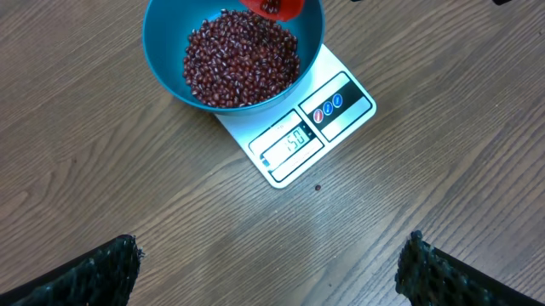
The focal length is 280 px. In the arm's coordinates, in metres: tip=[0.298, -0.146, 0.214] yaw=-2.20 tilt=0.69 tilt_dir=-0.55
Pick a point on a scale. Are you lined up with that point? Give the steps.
Scale: at (341, 115)
Spot straight below the gripper: (284, 228)
Error right in the picture ≈ 0.064 m
Error up in the picture ≈ 0.126 m
Picture right, in the arm's axes = (cos(yaw), sin(yaw)) = (cos(-2.20), sin(-2.20)) = (-0.589, -0.808)
Picture up, in the arm's axes = (-sin(yaw), cos(yaw)) = (0.808, -0.589)
Move = error right × picture right + error up × picture up = 0.064 × (-0.589, -0.808) + 0.126 × (0.808, -0.589) = (0.064, -0.126) m
New position = tip + move = (0.298, -0.146) + (0.064, -0.126) = (0.362, -0.272) m
Length of the move = √(0.064² + (-0.126)²) = 0.141 m
Lined up (within 0.02 m)? 0.141 ≥ 0.02, so no
